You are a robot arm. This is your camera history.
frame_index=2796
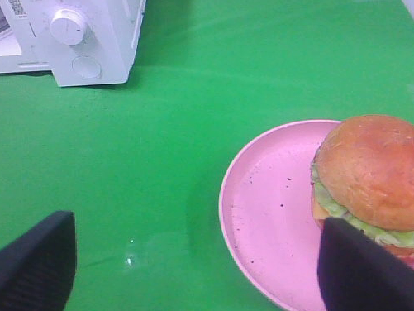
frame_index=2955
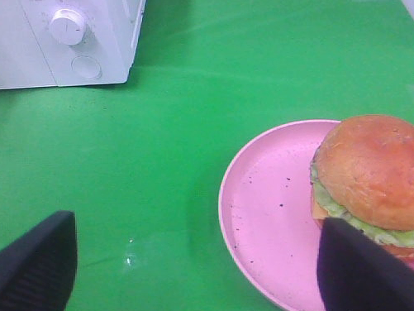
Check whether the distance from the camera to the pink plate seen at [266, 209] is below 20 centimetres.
no
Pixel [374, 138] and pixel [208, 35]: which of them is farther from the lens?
pixel [208, 35]
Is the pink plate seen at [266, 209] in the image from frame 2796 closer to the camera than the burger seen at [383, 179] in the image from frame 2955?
no
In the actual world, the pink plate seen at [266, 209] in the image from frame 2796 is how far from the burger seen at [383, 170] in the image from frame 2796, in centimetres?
12.5 centimetres
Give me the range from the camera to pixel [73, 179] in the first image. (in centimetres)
45.1 centimetres
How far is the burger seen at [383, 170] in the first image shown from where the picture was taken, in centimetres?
31.5 centimetres
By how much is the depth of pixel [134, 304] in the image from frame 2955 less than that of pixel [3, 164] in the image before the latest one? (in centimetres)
10.5 centimetres
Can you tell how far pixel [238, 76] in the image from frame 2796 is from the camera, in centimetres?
53.7 centimetres
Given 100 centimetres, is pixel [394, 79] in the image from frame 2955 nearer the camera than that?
yes
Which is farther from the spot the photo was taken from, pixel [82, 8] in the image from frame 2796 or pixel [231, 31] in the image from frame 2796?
pixel [231, 31] in the image from frame 2796
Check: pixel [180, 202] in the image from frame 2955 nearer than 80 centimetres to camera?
yes
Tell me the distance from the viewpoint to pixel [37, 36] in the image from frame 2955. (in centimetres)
46.5 centimetres
